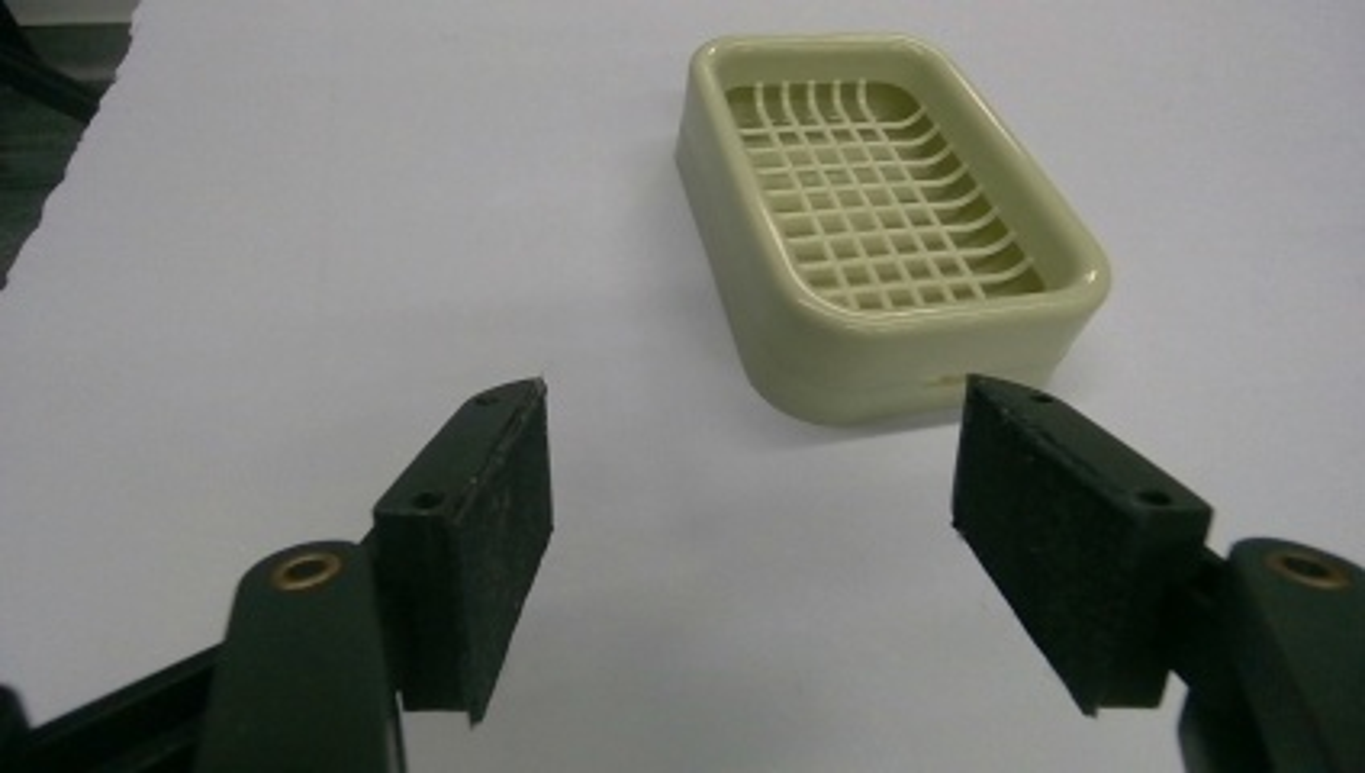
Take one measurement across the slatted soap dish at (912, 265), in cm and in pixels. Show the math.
True size ≈ 8.9 cm
Edge pixels: (707, 250), (1040, 177)
Size in pixels = sqrt((1040 - 707)^2 + (250 - 177)^2) = 341 px
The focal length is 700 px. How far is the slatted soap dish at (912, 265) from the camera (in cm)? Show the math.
Distance = focal length * true size / size in pixels = 700 * 8.9 / 341 = 18.3 cm
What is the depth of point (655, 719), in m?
0.13
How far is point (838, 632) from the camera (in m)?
0.14
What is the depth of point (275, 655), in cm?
5.4
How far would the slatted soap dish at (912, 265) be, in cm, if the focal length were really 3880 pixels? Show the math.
Distance = focal length * true size / size in pixels = 3880 * 8.9 / 341 = 101.3 cm
